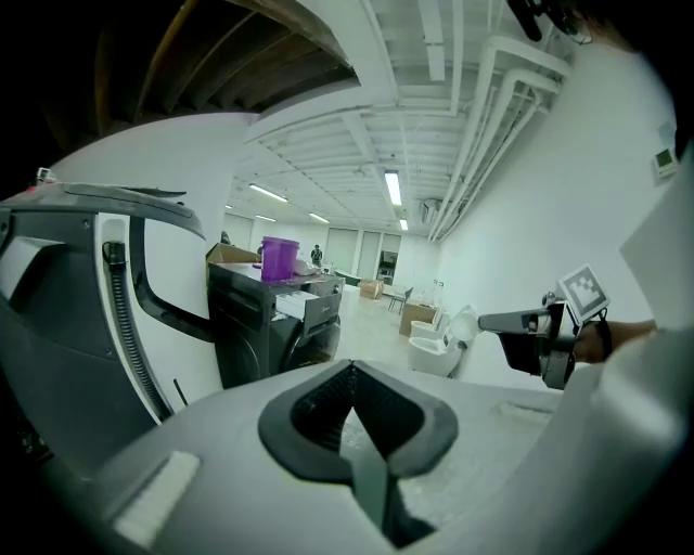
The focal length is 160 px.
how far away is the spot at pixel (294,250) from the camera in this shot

Estimated at 2.2 feet.

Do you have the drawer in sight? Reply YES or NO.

YES

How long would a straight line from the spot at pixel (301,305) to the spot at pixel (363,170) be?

Around 7.7 feet, point to point.

